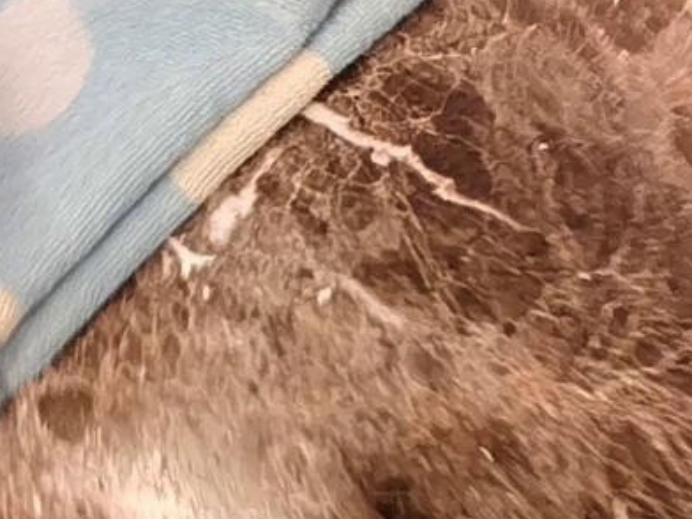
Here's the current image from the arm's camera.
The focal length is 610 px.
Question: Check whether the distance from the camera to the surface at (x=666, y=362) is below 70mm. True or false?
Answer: False.

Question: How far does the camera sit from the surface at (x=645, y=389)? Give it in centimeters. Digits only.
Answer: 12.3

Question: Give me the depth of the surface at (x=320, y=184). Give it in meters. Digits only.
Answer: 0.145

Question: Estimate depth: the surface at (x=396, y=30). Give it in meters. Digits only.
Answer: 0.153

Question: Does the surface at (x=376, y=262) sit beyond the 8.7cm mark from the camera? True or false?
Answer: True.

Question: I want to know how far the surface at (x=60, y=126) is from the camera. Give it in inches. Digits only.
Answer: 5.6

